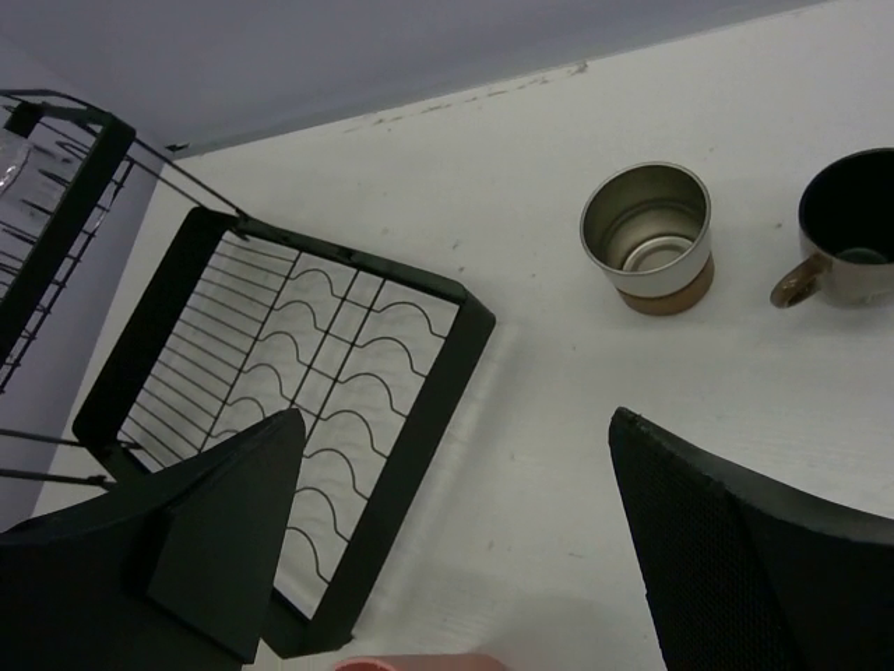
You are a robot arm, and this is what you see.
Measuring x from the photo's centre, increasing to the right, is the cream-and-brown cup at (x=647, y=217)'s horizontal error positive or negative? positive
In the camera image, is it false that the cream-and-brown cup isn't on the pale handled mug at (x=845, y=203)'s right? no
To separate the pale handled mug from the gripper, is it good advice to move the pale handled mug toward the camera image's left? no
